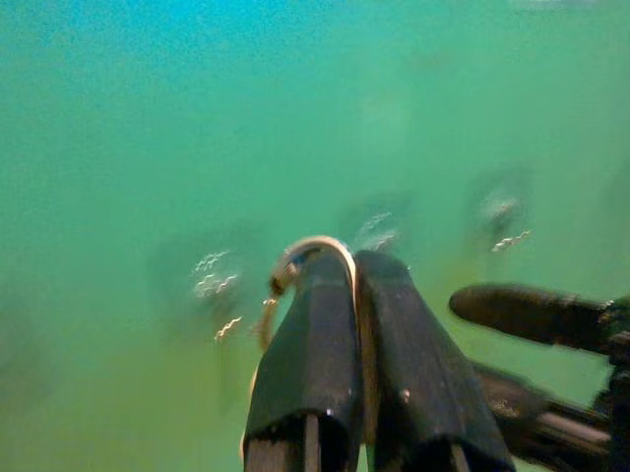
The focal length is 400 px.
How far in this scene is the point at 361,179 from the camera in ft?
0.644

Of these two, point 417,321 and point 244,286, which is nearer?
point 417,321

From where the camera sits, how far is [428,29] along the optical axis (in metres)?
0.187

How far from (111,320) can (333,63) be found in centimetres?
14.1

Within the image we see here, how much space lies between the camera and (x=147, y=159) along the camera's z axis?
15.0 cm

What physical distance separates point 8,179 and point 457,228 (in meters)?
0.212

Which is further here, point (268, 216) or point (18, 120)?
point (268, 216)

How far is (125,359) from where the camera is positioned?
6.68 inches

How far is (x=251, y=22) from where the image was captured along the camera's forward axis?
152mm

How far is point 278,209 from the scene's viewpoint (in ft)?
0.595

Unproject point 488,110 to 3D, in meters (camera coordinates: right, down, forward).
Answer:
(0.093, -0.068, 0.218)

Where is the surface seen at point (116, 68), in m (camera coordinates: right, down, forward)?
(-0.070, -0.057, 0.137)

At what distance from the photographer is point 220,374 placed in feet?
0.633

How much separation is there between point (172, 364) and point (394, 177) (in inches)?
5.45

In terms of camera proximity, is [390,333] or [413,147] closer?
[390,333]

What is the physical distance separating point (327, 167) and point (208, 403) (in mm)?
127

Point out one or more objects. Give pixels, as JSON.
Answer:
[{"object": "key ring", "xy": [312, 246]}]

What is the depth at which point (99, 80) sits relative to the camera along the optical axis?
0.136 metres
